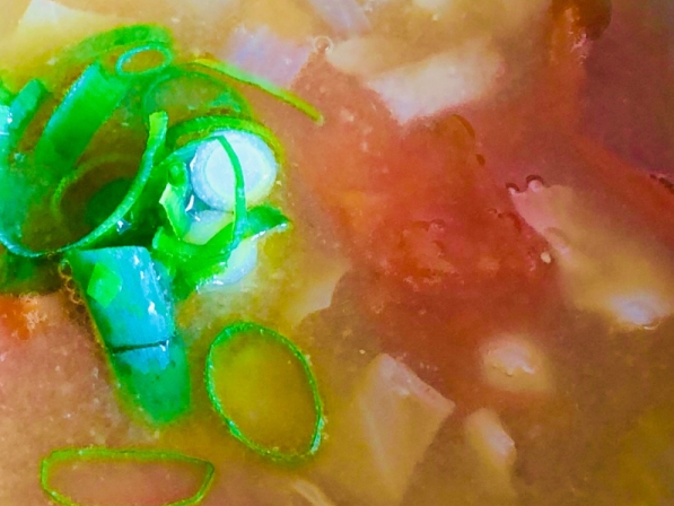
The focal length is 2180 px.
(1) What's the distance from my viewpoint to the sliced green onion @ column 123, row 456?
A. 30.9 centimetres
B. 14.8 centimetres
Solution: B
